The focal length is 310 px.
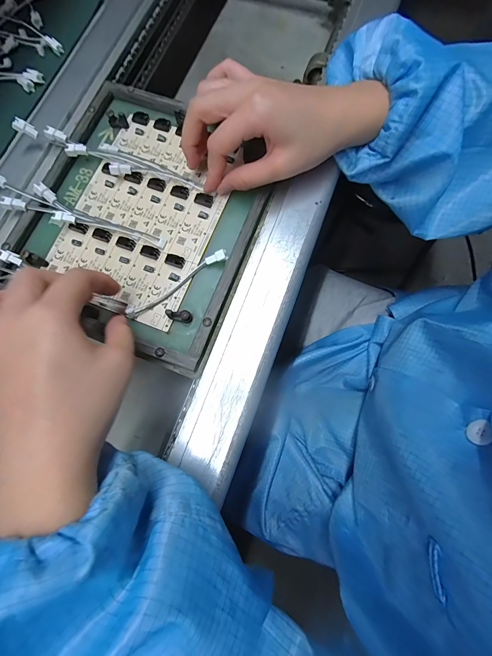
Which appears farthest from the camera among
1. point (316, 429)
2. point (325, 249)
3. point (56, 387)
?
point (325, 249)

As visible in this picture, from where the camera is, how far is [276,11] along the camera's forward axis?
49.0 centimetres

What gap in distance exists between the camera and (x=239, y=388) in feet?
0.780

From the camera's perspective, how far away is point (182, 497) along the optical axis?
18.1 centimetres

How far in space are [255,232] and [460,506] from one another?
0.836 feet

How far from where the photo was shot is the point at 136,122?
1.013 ft

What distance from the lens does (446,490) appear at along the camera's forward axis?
0.732 feet

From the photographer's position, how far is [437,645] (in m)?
0.193

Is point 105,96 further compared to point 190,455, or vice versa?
point 105,96

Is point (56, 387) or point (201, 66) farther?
point (201, 66)

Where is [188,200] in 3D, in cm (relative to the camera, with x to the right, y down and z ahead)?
(-5.4, -11.9, 28.8)

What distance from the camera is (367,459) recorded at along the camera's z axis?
0.325 meters

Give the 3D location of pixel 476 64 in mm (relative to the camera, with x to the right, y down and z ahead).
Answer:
(183, -209, 252)

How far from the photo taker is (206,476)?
8.72 inches

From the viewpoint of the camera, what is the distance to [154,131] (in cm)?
30.8

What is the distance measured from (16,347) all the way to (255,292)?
0.548 ft

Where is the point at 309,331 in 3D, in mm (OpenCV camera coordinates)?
(101, 6, 505)

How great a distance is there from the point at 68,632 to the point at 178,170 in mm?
329

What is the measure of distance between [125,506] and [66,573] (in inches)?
1.17

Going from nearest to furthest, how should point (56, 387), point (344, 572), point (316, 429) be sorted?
point (56, 387) → point (344, 572) → point (316, 429)

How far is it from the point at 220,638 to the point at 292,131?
12.43 inches

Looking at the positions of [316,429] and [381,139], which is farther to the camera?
[316,429]

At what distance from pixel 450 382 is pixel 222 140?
285 mm
